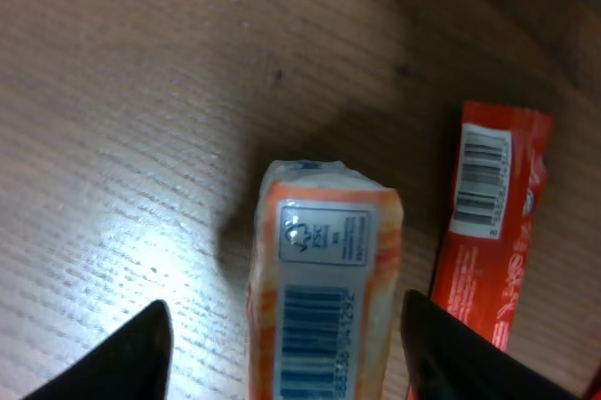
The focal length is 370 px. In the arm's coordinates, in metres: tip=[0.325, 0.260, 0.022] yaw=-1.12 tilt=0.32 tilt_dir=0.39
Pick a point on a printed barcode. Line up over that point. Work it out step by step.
Printed barcode: pixel (483, 173)
Spot straight below the gripper: (277, 328)
Offset right in the picture ~ 0.061 m
Offset up in the picture ~ 0.039 m
Picture right, in the arm's axes = (cos(yaw), sin(yaw)) = (cos(-1.12), sin(-1.12)) = (0.436, -0.900)
Picture up, in the arm's axes = (-sin(yaw), cos(yaw)) = (0.900, 0.436)
Move = offset right * picture right + offset up * picture up = 0.061 * (0.436, -0.900) + 0.039 * (0.900, 0.436) = (0.062, -0.038) m
Goal = tip + move = (0.325, 0.260) + (0.062, -0.038) = (0.387, 0.222) m
Length of the move = sqrt(0.062**2 + (-0.038)**2) = 0.073 m
Lined up already (within 0.02 m)? 0.073 >= 0.02, so no
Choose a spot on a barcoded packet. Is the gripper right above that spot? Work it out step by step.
Barcoded packet: pixel (329, 213)
Spot straight below the gripper: (277, 328)
Offset right in the picture ~ 0.009 m
Offset up in the picture ~ 0.033 m
Picture right, in the arm's axes = (cos(yaw), sin(yaw)) = (cos(-1.12), sin(-1.12)) = (0.436, -0.900)
Picture up, in the arm's axes = (-sin(yaw), cos(yaw)) = (0.900, 0.436)
Move = offset right * picture right + offset up * picture up = 0.009 * (0.436, -0.900) + 0.033 * (0.900, 0.436) = (0.034, 0.006) m
Goal = tip + move = (0.325, 0.260) + (0.034, 0.006) = (0.359, 0.266) m
Length of the move = sqrt(0.034**2 + 0.006**2) = 0.035 m
Lined up (within 0.02 m)? 0.035 >= 0.02, so no
